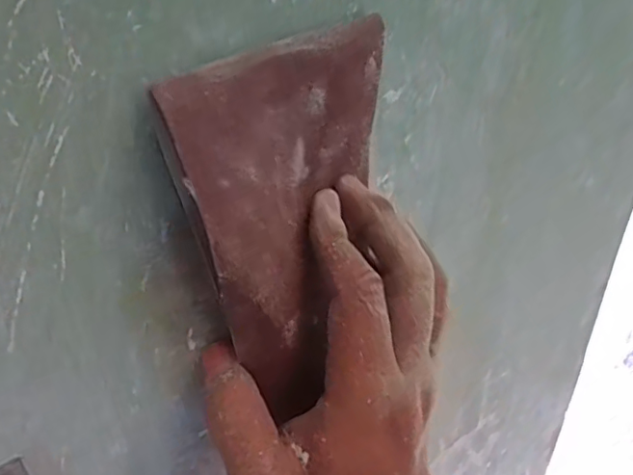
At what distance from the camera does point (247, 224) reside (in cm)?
20.0

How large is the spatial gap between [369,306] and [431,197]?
110mm

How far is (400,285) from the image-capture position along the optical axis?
0.226 metres

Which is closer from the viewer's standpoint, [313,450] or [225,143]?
[225,143]

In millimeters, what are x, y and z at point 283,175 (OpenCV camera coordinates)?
(-12, -23, 215)

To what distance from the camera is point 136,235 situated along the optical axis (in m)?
0.202

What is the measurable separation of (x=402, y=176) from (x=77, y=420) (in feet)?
0.590

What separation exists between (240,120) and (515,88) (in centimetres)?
18.8

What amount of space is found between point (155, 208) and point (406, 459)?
13.7 centimetres

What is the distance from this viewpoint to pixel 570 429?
5.538 ft

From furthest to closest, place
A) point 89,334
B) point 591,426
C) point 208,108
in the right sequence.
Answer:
1. point 591,426
2. point 89,334
3. point 208,108

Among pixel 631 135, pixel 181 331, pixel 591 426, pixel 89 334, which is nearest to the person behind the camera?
pixel 89 334

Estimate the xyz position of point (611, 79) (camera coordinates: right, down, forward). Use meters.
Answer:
(0.198, -0.106, 0.381)

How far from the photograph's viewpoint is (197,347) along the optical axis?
0.789 ft

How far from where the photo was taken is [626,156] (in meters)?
0.445

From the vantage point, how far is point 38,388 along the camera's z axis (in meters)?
0.201

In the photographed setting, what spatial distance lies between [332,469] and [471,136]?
18.5 centimetres

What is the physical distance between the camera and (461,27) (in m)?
0.265

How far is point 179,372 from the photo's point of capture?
0.787 ft

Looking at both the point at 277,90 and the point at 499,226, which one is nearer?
the point at 277,90

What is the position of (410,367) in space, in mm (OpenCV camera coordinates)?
(38, 52, 226)

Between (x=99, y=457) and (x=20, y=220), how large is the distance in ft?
0.362

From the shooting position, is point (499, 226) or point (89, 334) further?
point (499, 226)
